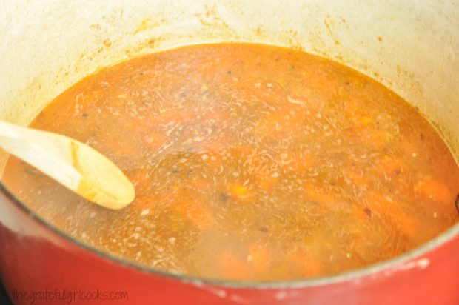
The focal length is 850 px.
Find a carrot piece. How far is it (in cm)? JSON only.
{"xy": [392, 213], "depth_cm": 47.5}
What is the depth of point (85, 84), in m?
0.56
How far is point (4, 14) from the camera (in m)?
0.49
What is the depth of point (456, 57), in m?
0.52
